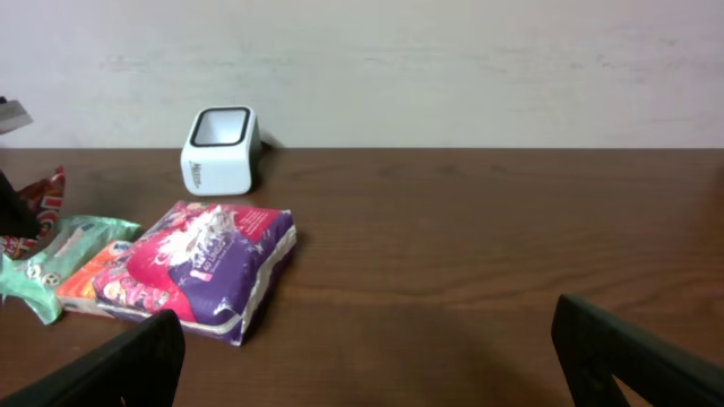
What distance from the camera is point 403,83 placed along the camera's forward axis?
1.784 ft

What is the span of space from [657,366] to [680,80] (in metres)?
0.64

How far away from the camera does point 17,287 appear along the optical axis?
0.999 ft

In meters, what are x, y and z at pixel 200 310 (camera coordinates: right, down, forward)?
(-0.113, 0.077, 0.261)

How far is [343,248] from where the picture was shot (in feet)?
1.27

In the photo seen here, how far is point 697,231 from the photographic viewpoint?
40.1 centimetres

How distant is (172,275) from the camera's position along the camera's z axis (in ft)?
0.90

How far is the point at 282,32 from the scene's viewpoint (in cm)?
51.9

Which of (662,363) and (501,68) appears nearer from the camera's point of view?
(662,363)

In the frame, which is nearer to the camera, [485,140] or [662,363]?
[662,363]

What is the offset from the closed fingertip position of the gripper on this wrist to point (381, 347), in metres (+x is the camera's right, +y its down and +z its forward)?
(0.018, 0.078, 0.188)

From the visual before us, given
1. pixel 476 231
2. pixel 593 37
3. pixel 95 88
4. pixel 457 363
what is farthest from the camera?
pixel 95 88

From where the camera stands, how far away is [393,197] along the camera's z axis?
47.4 centimetres

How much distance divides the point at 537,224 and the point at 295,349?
11.80 inches

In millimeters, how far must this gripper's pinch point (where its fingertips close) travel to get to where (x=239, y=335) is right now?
210

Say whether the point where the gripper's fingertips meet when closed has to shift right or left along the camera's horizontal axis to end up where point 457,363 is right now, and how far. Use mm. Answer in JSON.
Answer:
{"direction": "right", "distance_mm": 73}

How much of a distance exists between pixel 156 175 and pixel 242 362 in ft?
1.24

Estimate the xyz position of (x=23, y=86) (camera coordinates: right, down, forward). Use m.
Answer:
(-0.544, -0.187, 0.590)

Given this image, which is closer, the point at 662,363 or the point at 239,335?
the point at 662,363

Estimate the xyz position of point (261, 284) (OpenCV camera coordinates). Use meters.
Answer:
(-0.081, 0.069, 0.306)

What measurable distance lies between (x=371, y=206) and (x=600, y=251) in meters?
0.25

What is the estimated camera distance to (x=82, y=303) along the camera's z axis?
306 mm

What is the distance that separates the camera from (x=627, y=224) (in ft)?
1.36

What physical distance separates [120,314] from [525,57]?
0.56 metres

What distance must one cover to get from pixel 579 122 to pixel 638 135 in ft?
0.31

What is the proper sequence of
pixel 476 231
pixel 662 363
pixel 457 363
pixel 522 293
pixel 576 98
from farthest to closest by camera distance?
pixel 576 98, pixel 476 231, pixel 522 293, pixel 457 363, pixel 662 363

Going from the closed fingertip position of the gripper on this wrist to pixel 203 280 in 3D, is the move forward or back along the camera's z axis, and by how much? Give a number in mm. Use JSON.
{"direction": "forward", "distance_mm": 177}
